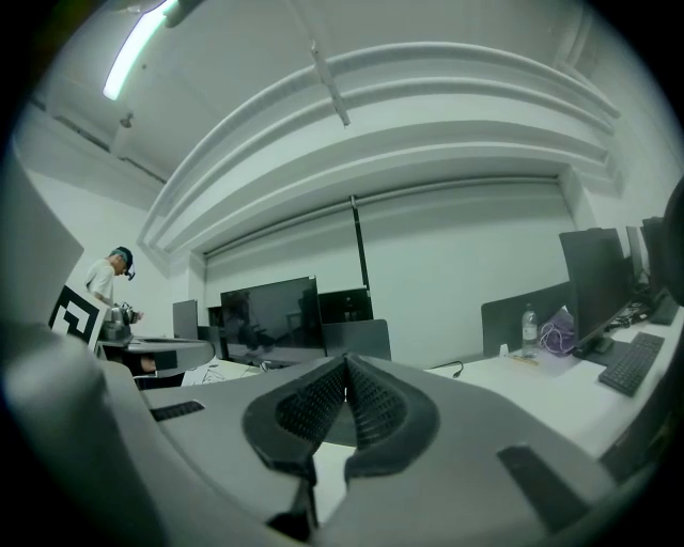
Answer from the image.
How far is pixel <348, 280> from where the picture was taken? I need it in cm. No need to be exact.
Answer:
106 centimetres.
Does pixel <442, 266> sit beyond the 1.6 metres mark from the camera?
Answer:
No.
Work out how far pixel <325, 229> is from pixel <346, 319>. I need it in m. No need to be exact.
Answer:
0.67 metres.
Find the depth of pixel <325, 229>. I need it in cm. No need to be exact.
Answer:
118 centimetres.
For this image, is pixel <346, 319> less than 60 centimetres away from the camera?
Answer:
No.
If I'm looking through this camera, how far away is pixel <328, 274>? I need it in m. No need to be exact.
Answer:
1.12 metres.
